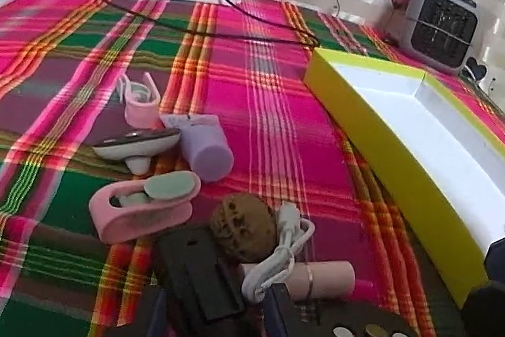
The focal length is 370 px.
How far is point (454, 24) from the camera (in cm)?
40.9
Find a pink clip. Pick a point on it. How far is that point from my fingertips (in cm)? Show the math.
Where the fingertips would meet: pixel (212, 298), depth: about 13.1 cm
Pink clip: pixel (142, 212), depth: about 15.3 cm
Forward = object depth - fingertip depth = 15.3 - 13.1 = 2.2 cm
Right of the fingertips: about -3.0 cm
Down from the fingertips: about -3.1 cm
Straight-line distance = sqrt(forward^2 + right^2 + down^2) = sqrt(2.2^2 + (-3.0)^2 + (-3.1)^2) = 4.8 cm
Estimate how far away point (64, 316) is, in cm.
13.0
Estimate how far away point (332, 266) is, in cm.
15.0
